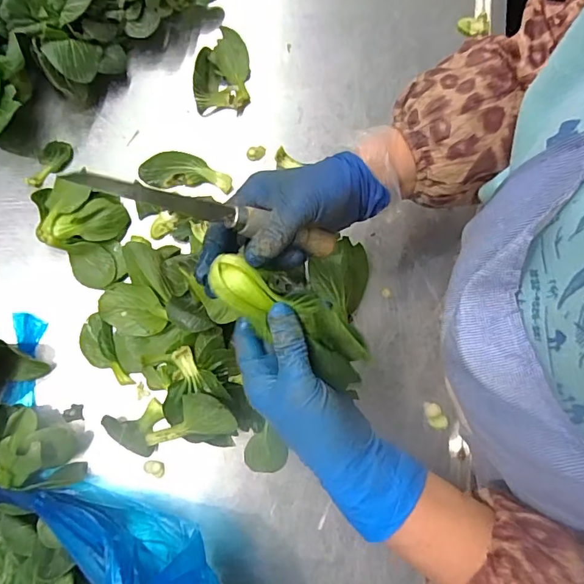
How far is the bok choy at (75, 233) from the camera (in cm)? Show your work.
Edges: (83, 186), (83, 285)
Actual span ≈ 10.4 cm
Apparent span = 285 − 186 = 99 px
Focal length ≈ 470 px
Depth = focal length × actual span ÷ apparent span = 470 × 10.4 ÷ 99 = 49.4 cm
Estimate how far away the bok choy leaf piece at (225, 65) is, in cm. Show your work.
Edges: (221, 26), (221, 110)
Actual span ≈ 9.5 cm
Apparent span = 110 − 26 = 84 px
Depth = focal length × actual span ÷ apparent span = 470 × 9.5 ÷ 84 = 53.2 cm
